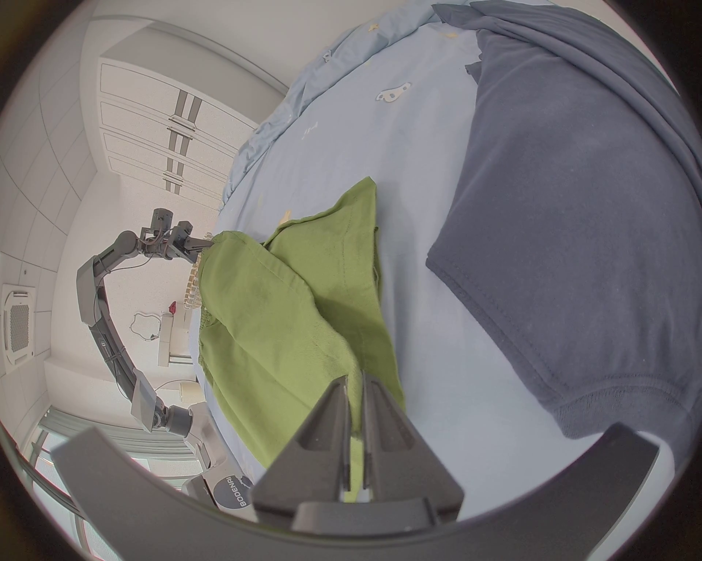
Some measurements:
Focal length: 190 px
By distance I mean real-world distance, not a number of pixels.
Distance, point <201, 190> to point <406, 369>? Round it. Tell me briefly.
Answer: Somewhere around 97 in.
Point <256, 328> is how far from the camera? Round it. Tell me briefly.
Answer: Depth: 7 in.
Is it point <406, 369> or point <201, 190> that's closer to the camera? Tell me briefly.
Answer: Point <406, 369> is closer to the camera.
